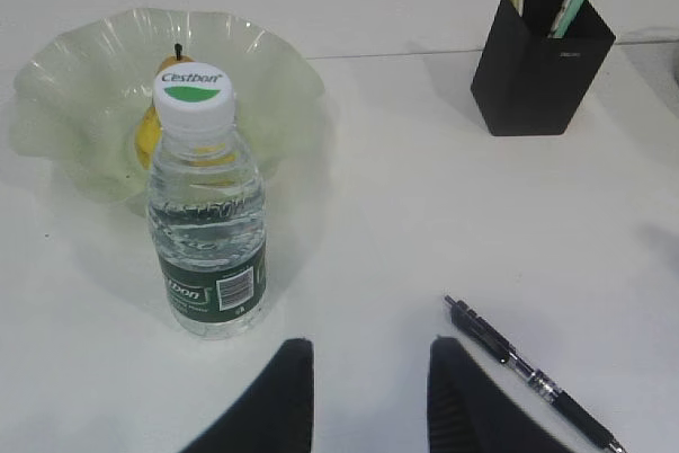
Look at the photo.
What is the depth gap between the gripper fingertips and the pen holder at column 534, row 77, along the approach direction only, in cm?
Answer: 37.3 cm
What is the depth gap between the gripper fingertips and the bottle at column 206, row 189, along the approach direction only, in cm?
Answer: 14.1 cm
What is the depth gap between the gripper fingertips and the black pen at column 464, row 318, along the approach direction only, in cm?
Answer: 22.7 cm
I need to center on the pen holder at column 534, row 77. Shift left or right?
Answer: right
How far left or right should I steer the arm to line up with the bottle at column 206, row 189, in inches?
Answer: 2.9 in to the left
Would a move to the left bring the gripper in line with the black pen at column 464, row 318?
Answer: no
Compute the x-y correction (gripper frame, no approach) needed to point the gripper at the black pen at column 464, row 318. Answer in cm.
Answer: 6.6 cm to the right / 11.5 cm down
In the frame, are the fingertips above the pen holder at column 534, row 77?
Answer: no
